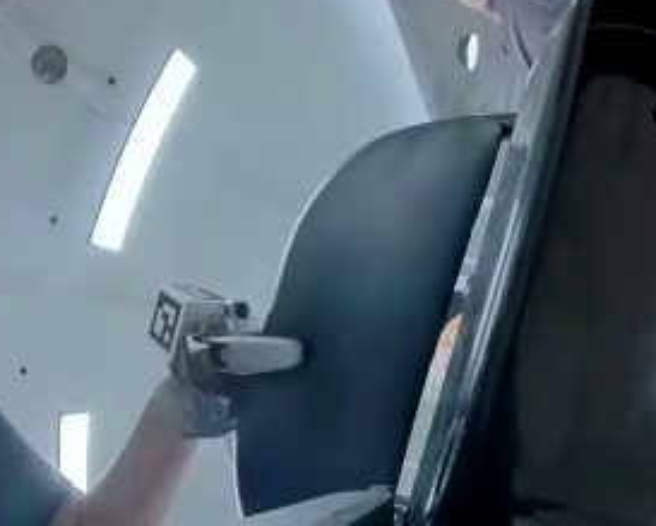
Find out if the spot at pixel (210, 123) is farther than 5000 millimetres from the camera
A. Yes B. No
B. No

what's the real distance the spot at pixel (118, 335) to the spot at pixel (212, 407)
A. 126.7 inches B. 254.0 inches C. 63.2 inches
A. 126.7 inches

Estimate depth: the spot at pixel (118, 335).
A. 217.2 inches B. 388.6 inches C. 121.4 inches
C. 121.4 inches

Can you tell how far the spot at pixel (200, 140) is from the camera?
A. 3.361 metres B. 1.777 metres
A. 3.361 metres

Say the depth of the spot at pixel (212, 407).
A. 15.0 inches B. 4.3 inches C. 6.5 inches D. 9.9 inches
A. 15.0 inches

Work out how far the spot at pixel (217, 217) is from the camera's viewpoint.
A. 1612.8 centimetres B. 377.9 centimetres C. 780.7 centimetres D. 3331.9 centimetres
B. 377.9 centimetres

